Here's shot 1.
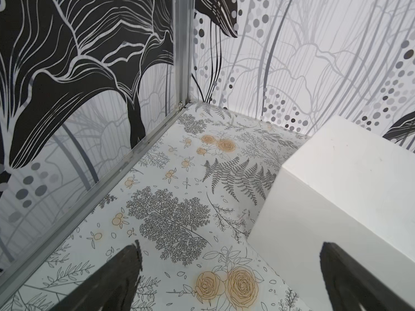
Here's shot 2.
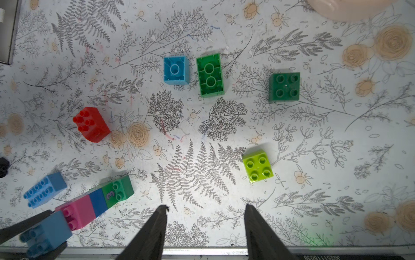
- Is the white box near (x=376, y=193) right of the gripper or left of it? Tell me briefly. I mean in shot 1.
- Right, that's it.
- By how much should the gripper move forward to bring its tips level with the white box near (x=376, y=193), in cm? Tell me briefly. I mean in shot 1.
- 6.5 cm along the approach axis.
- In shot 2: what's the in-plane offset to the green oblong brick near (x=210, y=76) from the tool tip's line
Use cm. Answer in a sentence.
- The offset is 0.5 cm to the right and 6.1 cm up.
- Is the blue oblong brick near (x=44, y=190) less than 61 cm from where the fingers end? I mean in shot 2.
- yes
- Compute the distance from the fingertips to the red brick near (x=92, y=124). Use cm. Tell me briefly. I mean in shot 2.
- The gap is 23.2 cm.
